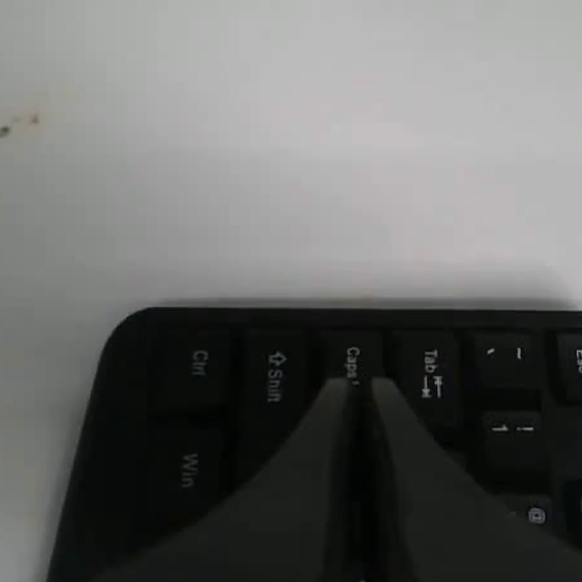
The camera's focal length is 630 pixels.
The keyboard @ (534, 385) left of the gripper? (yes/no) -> No
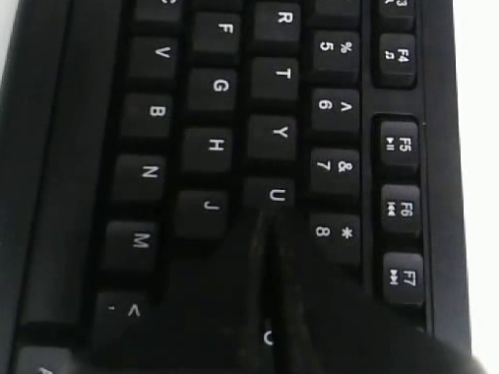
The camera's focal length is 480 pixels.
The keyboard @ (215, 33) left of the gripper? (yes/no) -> Yes
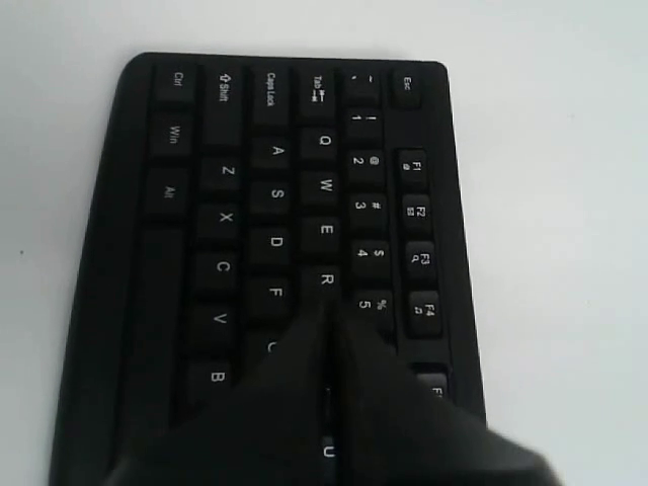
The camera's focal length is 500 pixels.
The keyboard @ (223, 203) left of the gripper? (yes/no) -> Yes
